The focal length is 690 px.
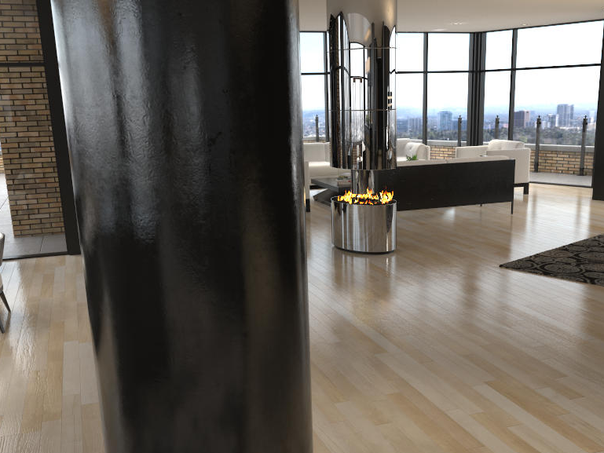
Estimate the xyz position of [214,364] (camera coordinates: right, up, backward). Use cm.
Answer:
(-29, -45, -226)

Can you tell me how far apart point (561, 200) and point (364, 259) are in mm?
4888

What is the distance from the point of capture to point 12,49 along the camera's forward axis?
24.3 ft

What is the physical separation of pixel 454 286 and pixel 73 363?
3.20m

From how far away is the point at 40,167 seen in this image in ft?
25.1

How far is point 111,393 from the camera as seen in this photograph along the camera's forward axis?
8.14 feet

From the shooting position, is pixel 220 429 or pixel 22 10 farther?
pixel 22 10

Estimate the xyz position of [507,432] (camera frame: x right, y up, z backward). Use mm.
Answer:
(1017, -1015, -3324)

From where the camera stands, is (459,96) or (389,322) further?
(459,96)

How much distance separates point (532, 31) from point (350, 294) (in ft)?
28.1

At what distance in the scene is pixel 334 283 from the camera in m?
6.24

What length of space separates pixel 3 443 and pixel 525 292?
4.12 m

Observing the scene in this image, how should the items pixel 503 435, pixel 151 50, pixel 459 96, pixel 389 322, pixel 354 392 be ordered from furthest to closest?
pixel 459 96 → pixel 389 322 → pixel 354 392 → pixel 503 435 → pixel 151 50

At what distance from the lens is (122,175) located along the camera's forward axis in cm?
223

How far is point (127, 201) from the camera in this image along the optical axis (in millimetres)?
2242

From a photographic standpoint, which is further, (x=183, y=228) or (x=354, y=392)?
(x=354, y=392)

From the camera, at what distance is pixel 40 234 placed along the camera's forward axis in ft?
25.4

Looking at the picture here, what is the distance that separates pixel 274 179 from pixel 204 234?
278mm

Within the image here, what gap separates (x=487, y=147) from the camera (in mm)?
12055

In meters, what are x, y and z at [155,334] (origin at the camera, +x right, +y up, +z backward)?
(-0.48, -0.36, -2.29)

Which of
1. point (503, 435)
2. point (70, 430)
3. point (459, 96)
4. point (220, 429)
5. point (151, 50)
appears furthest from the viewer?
point (459, 96)

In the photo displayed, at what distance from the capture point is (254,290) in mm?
2229

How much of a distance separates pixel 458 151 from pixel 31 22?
7088 millimetres
